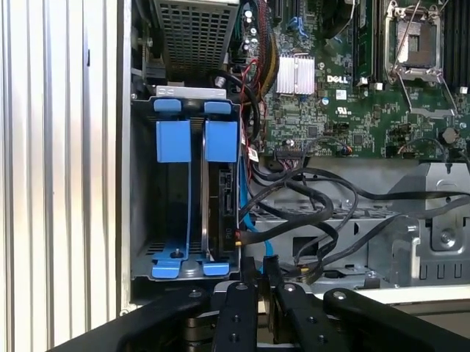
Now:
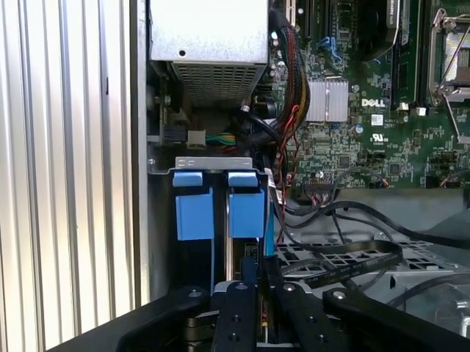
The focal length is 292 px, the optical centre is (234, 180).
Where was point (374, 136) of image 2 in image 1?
[338, 109]
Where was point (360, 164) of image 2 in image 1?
[327, 134]
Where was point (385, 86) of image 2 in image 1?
[347, 65]
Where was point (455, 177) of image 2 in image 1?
[410, 146]
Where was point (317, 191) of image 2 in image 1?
[288, 157]
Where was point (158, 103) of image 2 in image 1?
[141, 44]
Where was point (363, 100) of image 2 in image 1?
[329, 77]
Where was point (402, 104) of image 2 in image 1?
[362, 79]
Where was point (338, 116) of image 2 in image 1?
[306, 89]
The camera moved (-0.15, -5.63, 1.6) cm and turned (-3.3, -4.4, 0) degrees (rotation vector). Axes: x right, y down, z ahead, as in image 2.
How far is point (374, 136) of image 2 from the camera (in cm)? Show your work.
Match in image 1: (338, 109)
Lens distortion: small
With the camera's turn undone = (338, 109) rotated by (3.3, 4.4, 0) degrees = (366, 88)
Shift in y = 88 − 136 = -48 px
Pixels from centre = 88 − 180 = -92 px
Depth = (focal length × move down − pixels from centre × move ahead) / shift = (292 × (-5.63) − (-92) × 1.6) / (-48) = (-1643.96 − (-147.2)) / (-48) = -1496.76 / (-48) = 31.2 cm
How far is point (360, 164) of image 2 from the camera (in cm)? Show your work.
Match in image 1: (327, 134)
Lens distortion: small
With the camera's turn undone = (327, 134) rotated by (3.3, 4.4, 0) degrees = (354, 115)
Shift in y = 115 − 164 = -49 px
Pixels from centre = 115 − 180 = -65 px
Depth = (focal length × move down − pixels from centre × move ahead) / shift = (292 × (-5.63) − (-65) × 1.6) / (-49) = (-1643.96 − (-104)) / (-49) = -1539.96 / (-49) = 31.4 cm
